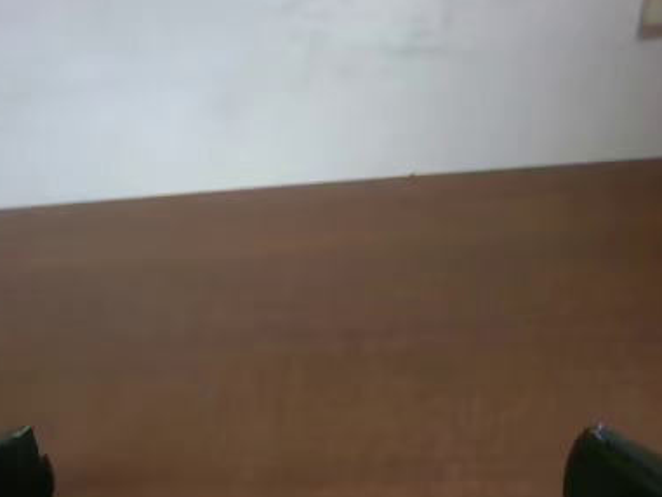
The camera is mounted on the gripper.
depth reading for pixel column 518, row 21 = 22.5 inches
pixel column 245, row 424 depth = 12.9 inches
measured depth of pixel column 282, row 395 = 13.6 inches
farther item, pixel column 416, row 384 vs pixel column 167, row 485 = Pixel column 416, row 384
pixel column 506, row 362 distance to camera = 14.3 inches
